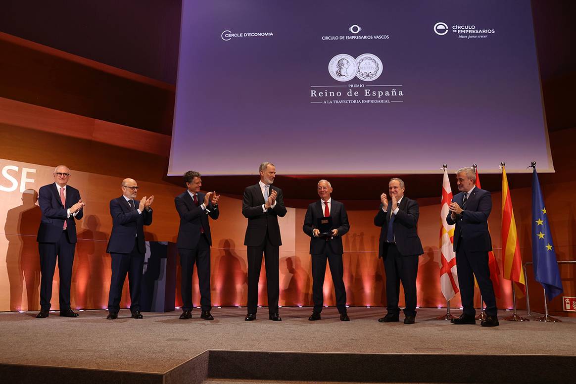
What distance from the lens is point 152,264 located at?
5.29 m

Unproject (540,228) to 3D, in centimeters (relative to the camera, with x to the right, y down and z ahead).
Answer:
(286, 42, 492)

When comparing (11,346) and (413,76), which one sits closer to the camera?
(11,346)

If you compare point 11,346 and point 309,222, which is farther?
point 309,222

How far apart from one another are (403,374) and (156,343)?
1434 millimetres

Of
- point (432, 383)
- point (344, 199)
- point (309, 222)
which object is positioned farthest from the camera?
point (344, 199)

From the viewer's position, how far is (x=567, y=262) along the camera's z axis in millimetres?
4941

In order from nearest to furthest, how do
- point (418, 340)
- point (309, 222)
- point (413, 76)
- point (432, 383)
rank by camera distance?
point (432, 383) < point (418, 340) < point (309, 222) < point (413, 76)

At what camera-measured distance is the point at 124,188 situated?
4551 mm

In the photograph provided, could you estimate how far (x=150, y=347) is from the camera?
243 centimetres

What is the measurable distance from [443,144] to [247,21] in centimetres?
306

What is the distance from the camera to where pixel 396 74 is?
5602 mm

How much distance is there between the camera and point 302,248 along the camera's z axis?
6.70m

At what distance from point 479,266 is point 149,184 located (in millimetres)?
4315

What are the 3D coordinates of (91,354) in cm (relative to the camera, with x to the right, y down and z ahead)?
(-101, 83, 223)

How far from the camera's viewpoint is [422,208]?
663 cm

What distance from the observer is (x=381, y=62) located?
5.64 metres

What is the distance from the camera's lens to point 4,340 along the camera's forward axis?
2645 millimetres

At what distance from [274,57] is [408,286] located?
3.40 m

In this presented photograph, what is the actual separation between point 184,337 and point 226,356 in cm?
61

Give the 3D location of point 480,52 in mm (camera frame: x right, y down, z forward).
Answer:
(2462, -1780, 5539)

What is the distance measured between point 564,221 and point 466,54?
2475mm

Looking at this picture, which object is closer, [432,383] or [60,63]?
[432,383]
